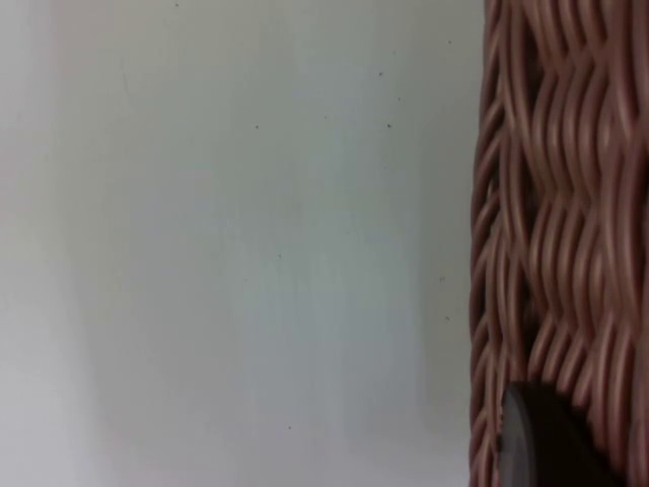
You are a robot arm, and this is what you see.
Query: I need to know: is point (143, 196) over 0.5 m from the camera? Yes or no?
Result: No.
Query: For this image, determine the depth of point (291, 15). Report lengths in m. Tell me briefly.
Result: It's about 0.237 m away.
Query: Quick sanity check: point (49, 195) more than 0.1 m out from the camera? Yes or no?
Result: Yes.
